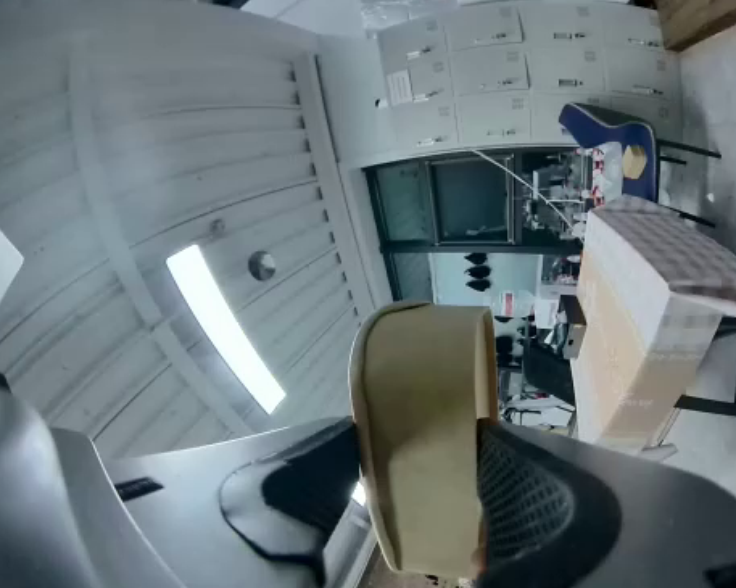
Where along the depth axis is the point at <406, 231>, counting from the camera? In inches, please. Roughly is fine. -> 138 in
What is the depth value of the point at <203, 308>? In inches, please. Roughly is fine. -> 62 in
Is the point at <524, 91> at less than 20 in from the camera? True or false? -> False
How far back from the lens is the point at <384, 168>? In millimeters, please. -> 3190 mm
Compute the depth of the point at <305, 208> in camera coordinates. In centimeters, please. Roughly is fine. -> 294 cm
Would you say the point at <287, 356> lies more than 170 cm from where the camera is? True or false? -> True
